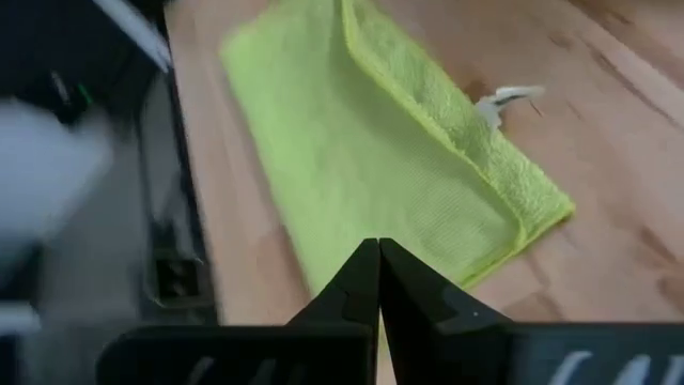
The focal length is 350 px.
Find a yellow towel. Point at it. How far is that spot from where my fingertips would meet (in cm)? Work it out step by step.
Where the fingertips would meet: at (381, 252), depth ≈ 10.9 cm
Yellow towel: at (390, 166), depth ≈ 22.2 cm
Forward = object depth − fingertip depth = 22.2 − 10.9 = 11.3 cm
Right of the fingertips ≈ 1.7 cm
Down from the fingertips ≈ -3.6 cm
Straight-line distance = √(forward² + right² + down²) = √(11.3² + 1.7² + (-3.6)²) = 12.0 cm
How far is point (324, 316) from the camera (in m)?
0.060
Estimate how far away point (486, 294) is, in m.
0.172
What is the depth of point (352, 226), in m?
0.227
